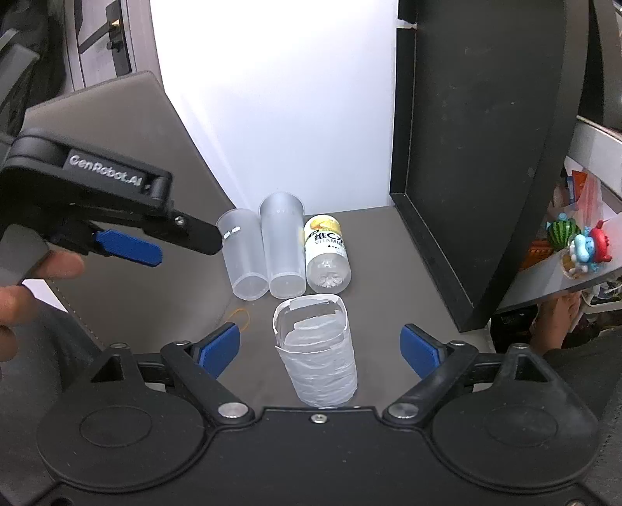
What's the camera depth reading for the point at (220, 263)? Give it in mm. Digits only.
451
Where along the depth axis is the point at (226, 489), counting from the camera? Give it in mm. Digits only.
35
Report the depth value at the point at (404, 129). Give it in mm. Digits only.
445
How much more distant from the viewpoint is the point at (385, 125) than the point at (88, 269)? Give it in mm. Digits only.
218
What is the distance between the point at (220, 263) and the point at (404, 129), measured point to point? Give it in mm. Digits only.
384
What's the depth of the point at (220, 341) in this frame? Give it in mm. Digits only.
106
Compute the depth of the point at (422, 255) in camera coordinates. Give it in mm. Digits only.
410
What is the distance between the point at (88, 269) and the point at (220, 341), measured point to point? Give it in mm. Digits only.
246
